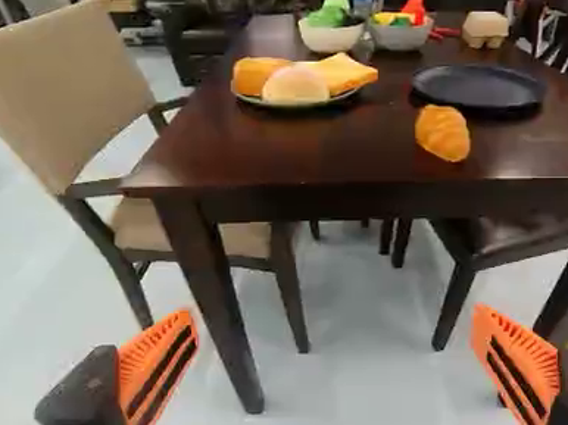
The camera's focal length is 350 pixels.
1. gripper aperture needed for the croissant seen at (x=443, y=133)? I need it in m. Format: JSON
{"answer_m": 0.073}
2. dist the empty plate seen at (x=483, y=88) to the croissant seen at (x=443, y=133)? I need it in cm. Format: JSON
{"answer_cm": 31.6}
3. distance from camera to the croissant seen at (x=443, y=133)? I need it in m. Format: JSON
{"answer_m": 0.470}
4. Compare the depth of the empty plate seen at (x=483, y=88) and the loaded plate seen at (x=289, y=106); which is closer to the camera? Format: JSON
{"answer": "loaded plate"}
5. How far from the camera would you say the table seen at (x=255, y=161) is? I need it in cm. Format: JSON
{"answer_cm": 47.1}
